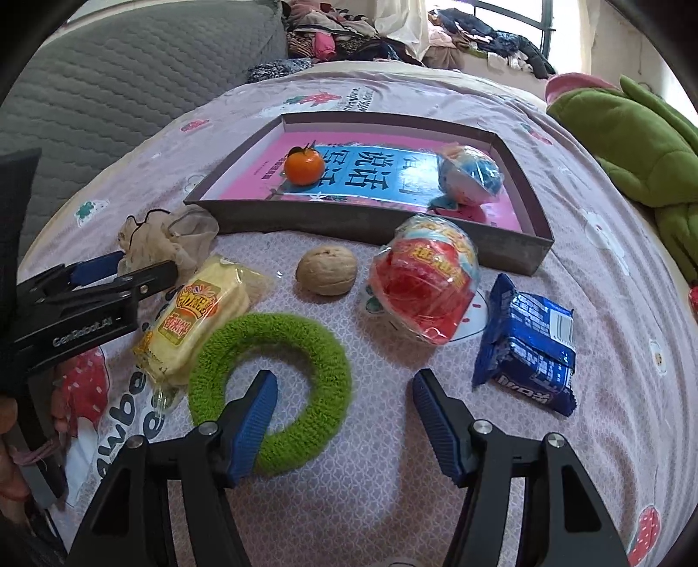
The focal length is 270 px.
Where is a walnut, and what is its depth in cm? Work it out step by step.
Pixel: (327, 271)
Edges: (298, 263), (356, 276)
Apparent size = sqrt((356 - 298)**2 + (276 - 263)**2) = 59 px
True size ~ 3.3 cm
Depth = focal length * true size / apparent size = 270 * 3.3 / 59 = 15.1 cm
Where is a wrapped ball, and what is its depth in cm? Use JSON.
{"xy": [471, 175], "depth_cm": 16.6}
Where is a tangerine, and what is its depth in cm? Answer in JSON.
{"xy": [304, 167], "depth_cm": 21.6}
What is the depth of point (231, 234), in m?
0.200
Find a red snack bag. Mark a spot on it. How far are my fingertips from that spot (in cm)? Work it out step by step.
Where the fingertips would meet: pixel (348, 378), depth ~ 12.9 cm
Red snack bag: pixel (423, 284), depth ~ 11.0 cm
Forward = object depth - fingertip depth = 11.0 - 12.9 = -1.9 cm
Right of the fingertips ~ 3.2 cm
Down from the fingertips ~ -4.5 cm
Total distance = sqrt(forward**2 + right**2 + down**2) = sqrt((-1.9)**2 + 3.2**2 + (-4.5)**2) = 5.8 cm
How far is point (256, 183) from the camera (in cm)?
24.3
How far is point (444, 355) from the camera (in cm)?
12.9
